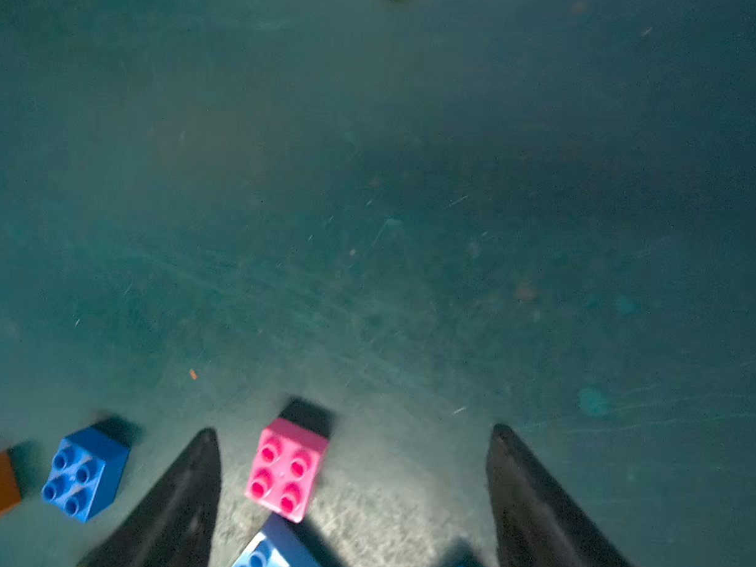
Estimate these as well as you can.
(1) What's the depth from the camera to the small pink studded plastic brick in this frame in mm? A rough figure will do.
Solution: approx. 210 millimetres
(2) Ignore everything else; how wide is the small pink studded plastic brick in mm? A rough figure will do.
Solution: approx. 32 millimetres
